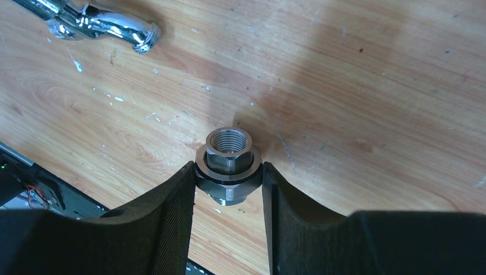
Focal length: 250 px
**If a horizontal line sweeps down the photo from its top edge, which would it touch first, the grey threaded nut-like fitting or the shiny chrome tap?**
The shiny chrome tap.

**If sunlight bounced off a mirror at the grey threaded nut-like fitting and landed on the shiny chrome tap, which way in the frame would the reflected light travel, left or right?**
Left.

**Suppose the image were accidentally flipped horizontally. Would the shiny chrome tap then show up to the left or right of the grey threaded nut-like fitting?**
Right.

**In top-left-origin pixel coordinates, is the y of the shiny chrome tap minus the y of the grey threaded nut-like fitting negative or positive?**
Negative.

